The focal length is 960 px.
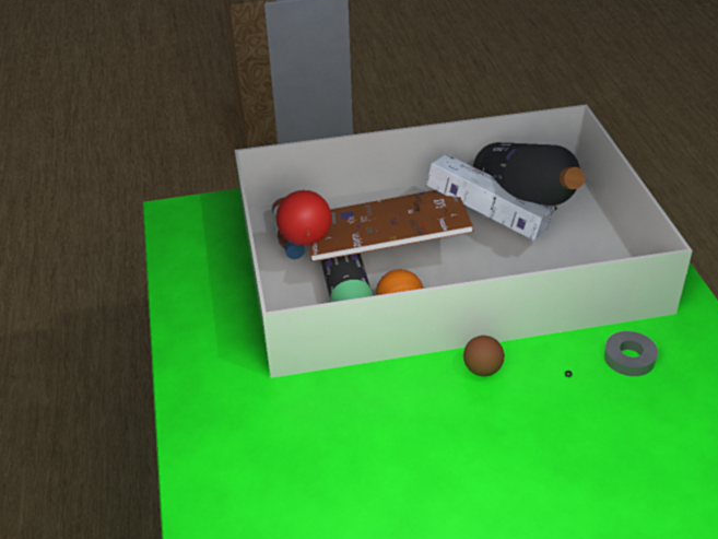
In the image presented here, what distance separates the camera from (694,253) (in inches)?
108.74

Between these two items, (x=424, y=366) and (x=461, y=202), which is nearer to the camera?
(x=424, y=366)

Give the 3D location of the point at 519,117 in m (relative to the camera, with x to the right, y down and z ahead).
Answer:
(0.271, -0.256, 1.627)

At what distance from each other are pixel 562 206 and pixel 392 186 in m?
0.289

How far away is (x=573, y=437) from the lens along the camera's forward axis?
125.1 centimetres

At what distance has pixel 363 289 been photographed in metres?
1.391

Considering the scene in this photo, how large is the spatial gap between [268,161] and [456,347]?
0.459 meters

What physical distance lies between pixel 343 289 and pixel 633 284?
41.0 cm

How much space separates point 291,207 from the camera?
4.592 ft

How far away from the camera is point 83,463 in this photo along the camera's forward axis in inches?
88.49

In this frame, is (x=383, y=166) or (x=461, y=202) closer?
(x=461, y=202)

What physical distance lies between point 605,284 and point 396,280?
0.294m

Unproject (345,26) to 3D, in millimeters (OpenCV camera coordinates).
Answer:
(-39, -728, 2892)

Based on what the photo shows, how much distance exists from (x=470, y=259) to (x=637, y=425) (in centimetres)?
38.8

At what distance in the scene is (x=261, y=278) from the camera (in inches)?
59.14

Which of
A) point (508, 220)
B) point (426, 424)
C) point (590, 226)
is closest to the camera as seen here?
point (426, 424)

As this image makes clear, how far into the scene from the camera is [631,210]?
59.61 inches

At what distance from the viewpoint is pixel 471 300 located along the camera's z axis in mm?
1323

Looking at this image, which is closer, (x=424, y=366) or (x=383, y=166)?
(x=424, y=366)

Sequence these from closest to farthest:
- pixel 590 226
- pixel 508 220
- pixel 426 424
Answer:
pixel 426 424 → pixel 508 220 → pixel 590 226

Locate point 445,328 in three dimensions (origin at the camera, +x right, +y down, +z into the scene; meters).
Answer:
(0.121, 0.082, 1.349)

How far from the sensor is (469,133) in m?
1.629

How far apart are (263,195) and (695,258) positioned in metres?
1.580
